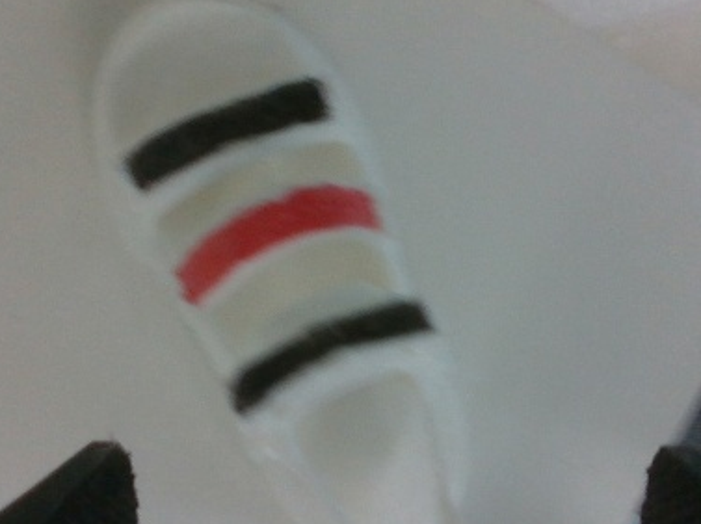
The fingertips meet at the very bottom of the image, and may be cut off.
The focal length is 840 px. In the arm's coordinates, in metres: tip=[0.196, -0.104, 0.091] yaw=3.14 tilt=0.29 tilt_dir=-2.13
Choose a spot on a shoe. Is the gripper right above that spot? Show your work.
Shoe: pixel (285, 301)
Spot straight below the gripper: (331, 417)
Offset right in the picture ≈ -0.009 m
Offset up in the picture ≈ 0.023 m
Picture right, in the arm's axes = (cos(yaw), sin(yaw)) = (cos(3.14), sin(3.14)) = (-1.000, 0.002)
Picture up, in the arm's axes = (-sin(yaw), cos(yaw)) = (-0.002, -1.000)
Move = offset right * picture right + offset up * picture up = -0.009 * (-1.000, 0.002) + 0.023 * (-0.002, -1.000) = (0.009, -0.023) m
Goal = tip + move = (0.196, -0.104) + (0.009, -0.023) = (0.205, -0.127) m
Length of the move = sqrt(0.009^2 + (-0.023)^2) = 0.025 m
Lined up (within 0.02 m)? 0.025 >= 0.02, so no
